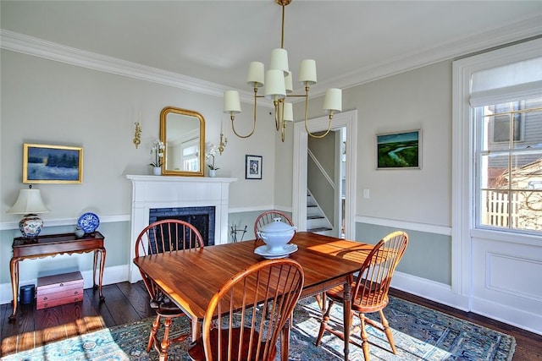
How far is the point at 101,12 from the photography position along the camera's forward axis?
96.3 inches

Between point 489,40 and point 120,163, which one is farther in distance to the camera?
point 120,163

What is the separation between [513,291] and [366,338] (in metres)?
1.66

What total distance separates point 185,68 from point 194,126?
2.54 ft

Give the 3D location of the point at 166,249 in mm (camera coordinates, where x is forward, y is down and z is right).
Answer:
(3926, 945, -1424)

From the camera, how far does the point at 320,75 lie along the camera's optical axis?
3.82 m

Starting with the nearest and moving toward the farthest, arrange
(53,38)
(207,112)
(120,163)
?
(53,38) → (120,163) → (207,112)

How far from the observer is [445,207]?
2953 mm

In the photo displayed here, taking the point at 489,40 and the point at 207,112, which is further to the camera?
the point at 207,112

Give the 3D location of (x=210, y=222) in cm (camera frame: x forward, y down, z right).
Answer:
(411, 60, -86)

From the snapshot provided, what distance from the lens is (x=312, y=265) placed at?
1827 millimetres

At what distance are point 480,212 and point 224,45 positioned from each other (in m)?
3.05

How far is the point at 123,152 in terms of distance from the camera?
350 cm

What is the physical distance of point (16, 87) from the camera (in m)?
2.88

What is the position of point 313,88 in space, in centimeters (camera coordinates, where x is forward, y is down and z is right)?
(423, -135, 63)

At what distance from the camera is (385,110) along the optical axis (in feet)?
11.3

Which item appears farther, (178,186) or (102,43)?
(178,186)

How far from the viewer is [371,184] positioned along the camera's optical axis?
3580 millimetres

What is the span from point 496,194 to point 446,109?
3.10 feet

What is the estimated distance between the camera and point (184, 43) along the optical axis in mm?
2967

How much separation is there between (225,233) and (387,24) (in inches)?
126

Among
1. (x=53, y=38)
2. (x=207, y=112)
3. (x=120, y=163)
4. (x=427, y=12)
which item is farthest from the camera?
(x=207, y=112)

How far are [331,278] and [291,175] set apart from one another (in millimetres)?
3101
